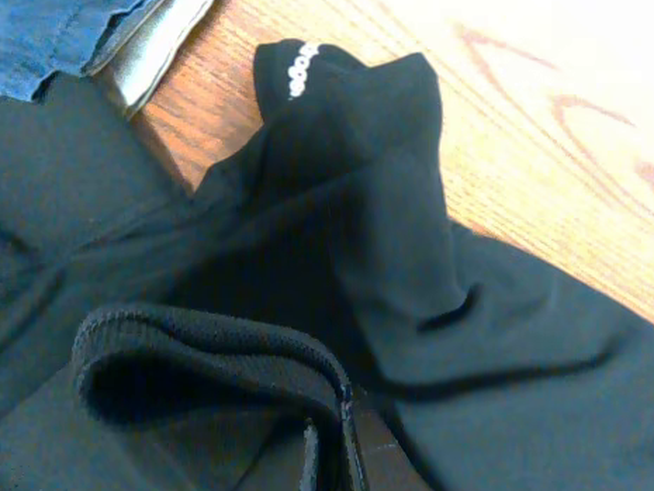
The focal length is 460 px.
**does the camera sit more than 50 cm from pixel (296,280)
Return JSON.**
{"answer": false}

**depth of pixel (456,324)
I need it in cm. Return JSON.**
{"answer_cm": 25.7}

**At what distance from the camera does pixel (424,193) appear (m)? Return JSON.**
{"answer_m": 0.229}

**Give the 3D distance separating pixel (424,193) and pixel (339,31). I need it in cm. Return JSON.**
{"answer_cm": 13.4}

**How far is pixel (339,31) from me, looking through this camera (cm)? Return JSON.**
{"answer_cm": 29.2}

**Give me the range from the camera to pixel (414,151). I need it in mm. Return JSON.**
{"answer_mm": 230}

